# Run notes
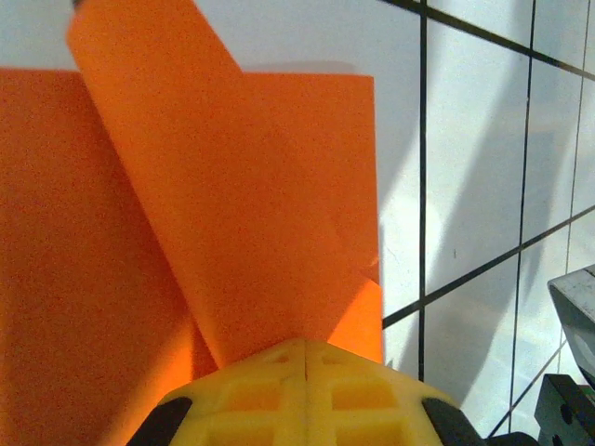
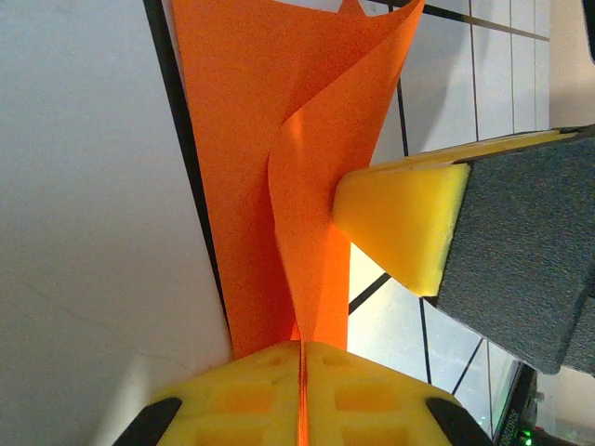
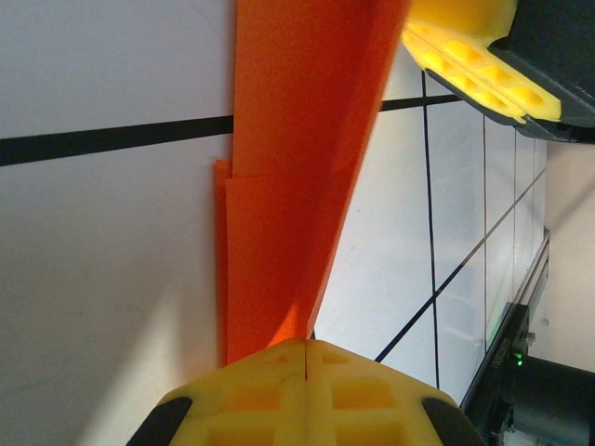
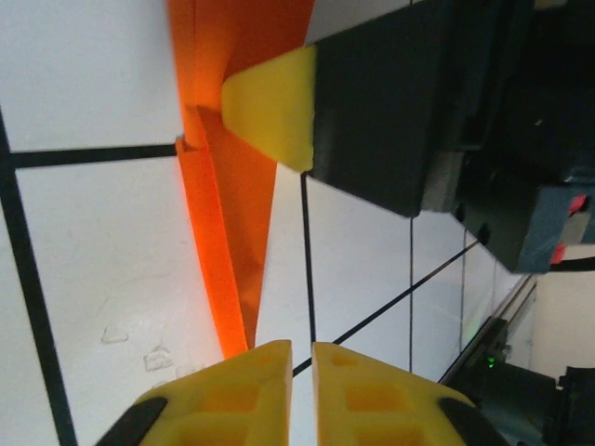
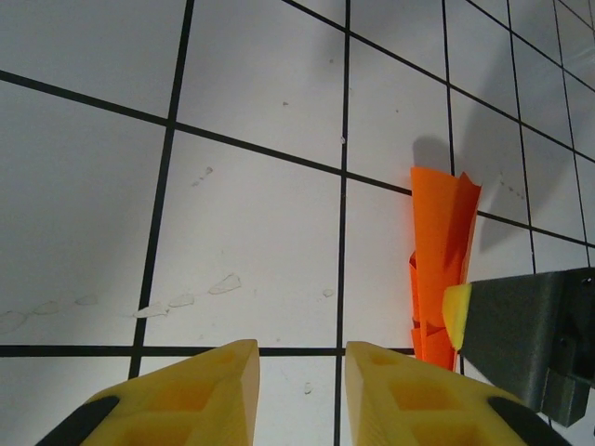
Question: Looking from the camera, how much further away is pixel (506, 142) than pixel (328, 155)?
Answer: 10.3 centimetres

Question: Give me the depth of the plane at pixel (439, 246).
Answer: 23.8 centimetres

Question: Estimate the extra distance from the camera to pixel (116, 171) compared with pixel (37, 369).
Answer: 2.5 centimetres

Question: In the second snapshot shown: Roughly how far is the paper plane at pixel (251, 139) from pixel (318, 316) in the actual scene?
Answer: 5.4 centimetres

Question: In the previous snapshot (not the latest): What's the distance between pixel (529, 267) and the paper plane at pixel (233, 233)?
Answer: 8.9 centimetres

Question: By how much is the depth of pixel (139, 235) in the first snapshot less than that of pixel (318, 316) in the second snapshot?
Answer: 4.2 centimetres

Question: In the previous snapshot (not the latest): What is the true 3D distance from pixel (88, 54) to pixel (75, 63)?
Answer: 0.4 centimetres

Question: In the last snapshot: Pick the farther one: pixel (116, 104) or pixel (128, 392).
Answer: pixel (116, 104)

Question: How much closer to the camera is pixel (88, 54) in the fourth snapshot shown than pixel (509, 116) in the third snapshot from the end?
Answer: 3.7 centimetres

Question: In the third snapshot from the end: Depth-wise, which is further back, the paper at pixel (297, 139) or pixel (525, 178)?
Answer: pixel (525, 178)

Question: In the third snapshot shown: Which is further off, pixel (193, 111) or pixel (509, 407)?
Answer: pixel (509, 407)

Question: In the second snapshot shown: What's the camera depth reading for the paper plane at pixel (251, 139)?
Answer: 8.7 centimetres

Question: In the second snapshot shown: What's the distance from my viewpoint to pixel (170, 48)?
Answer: 7.2 centimetres

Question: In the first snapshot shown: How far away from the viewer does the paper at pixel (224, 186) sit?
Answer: 7.2 centimetres

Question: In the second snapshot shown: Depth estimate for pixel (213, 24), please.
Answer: 7.8 centimetres

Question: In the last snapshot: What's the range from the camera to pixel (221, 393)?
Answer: 6.6 centimetres

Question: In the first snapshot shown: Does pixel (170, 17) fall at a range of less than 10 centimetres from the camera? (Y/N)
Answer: Y

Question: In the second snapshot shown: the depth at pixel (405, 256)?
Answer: 9.0 centimetres

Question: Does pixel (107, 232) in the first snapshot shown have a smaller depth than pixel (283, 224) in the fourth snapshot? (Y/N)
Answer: Y

